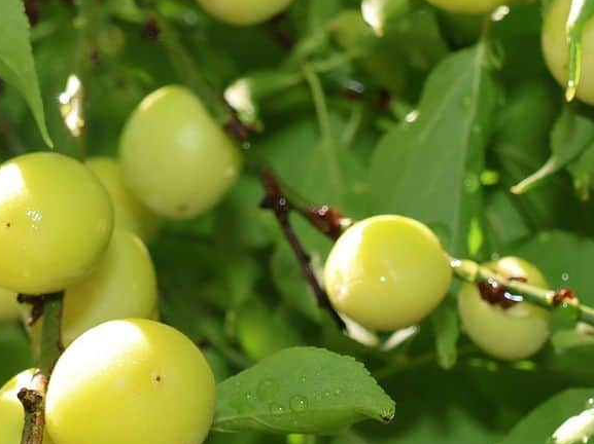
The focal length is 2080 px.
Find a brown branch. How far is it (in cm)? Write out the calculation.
Pixel: (293, 239)
Opposite edges: (260, 170), (342, 331)
Apparent size = sqrt((342 - 260)^2 + (331 - 170)^2) = 181 px
Real size: about 3.9 cm
Distance = focal length * real size / apparent size = 2080 * 3.9 / 181 = 44.8 cm
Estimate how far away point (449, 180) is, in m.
0.46
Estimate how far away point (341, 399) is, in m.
0.36
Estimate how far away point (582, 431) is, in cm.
39.3
